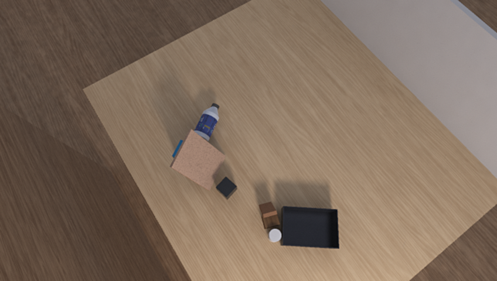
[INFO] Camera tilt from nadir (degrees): 20 deg
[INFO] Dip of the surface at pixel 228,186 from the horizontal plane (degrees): 0 deg
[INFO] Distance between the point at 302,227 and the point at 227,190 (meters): 0.292 m
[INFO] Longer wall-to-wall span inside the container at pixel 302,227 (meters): 0.178 m
